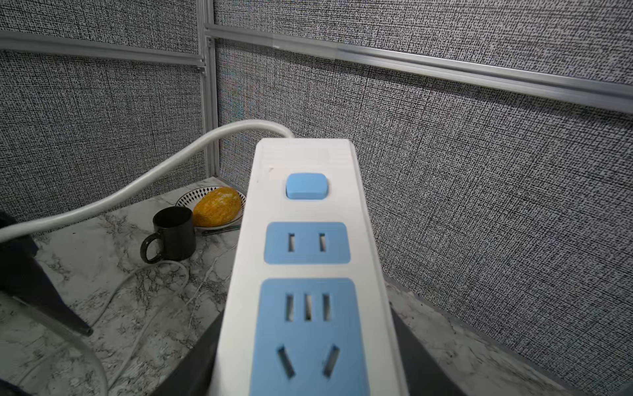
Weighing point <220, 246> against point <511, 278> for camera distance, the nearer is point <511, 278>.
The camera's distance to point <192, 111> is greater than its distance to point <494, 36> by 429 millimeters.
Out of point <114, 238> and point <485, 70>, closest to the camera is point <485, 70>.
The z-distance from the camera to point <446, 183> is 448 millimeters.
